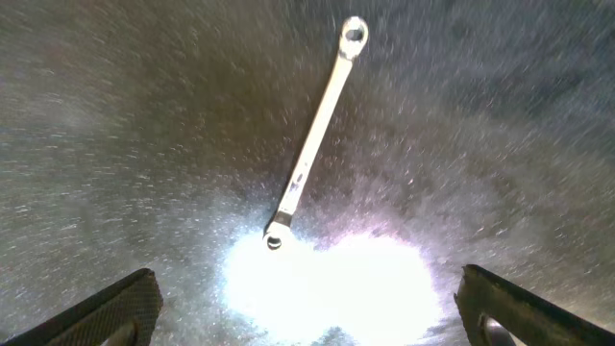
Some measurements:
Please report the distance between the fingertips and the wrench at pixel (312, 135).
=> 0.176 metres.
